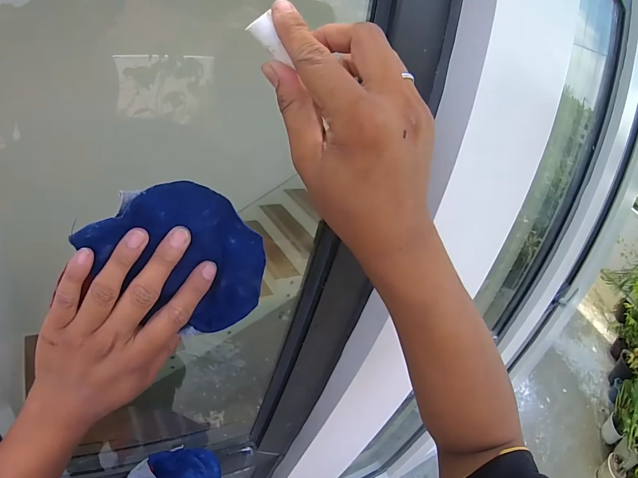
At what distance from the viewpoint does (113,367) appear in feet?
0.764

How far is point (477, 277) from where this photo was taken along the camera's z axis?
504mm

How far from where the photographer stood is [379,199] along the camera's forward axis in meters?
0.199

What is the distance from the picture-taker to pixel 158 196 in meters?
0.231

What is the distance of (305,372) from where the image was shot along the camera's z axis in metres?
0.449

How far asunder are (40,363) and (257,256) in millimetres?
184

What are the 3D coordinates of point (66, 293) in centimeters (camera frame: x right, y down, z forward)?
(-16.3, 3.7, 21.2)

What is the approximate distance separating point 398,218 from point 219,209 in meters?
0.119

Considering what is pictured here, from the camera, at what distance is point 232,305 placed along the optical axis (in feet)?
0.995

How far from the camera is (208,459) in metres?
0.457

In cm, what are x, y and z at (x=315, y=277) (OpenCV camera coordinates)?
(-0.3, 3.6, 36.6)

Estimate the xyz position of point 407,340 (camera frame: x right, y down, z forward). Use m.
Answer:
(0.067, 0.072, 0.272)

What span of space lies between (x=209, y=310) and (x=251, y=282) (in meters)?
0.042

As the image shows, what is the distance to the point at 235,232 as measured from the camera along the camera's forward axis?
27.2 cm

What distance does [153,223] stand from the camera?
238mm
